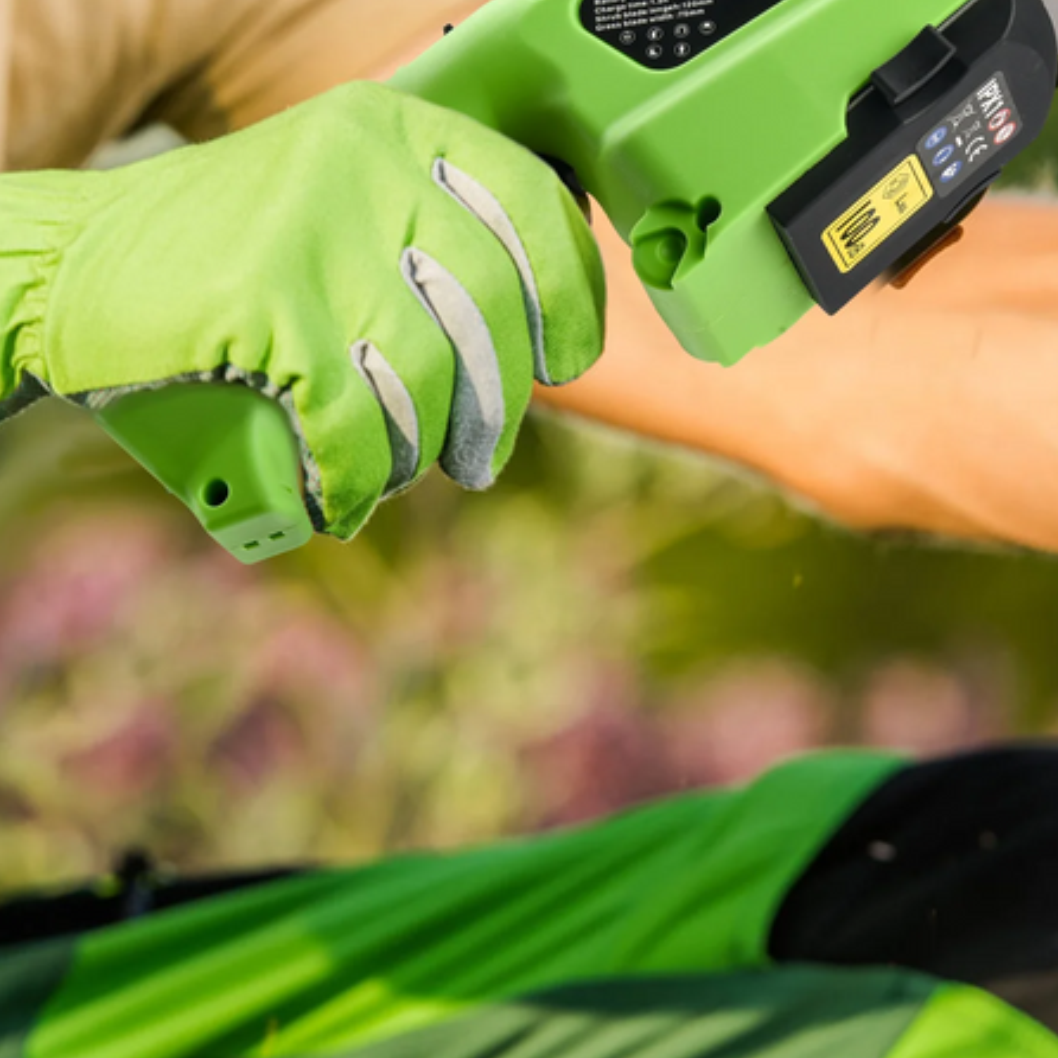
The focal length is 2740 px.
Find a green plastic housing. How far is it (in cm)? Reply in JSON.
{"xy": [627, 157], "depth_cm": 65.3}
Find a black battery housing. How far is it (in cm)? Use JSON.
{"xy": [921, 143], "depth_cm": 64.8}
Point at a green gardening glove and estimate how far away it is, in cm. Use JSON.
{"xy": [233, 292], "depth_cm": 62.0}
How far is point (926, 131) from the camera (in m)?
0.647
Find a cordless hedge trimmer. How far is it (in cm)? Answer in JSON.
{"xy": [795, 96], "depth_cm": 64.5}
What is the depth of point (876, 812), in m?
0.922
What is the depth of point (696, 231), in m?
0.651
